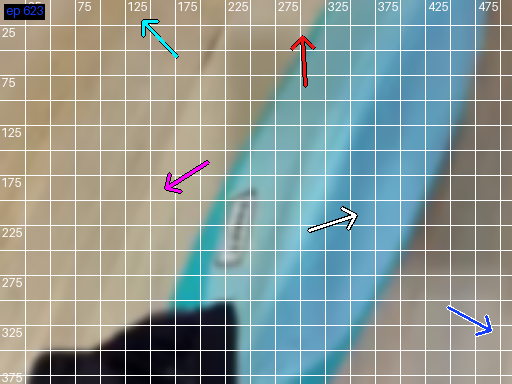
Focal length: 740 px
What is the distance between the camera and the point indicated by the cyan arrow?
The depth is 39.9 centimeters.
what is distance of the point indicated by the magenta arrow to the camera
The point indicated by the magenta arrow sits about 35.5 centimeters away.
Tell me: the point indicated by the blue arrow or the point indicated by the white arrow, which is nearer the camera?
The point indicated by the white arrow is closest.
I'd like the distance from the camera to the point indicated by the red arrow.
Roughly 40.3 centimeters.
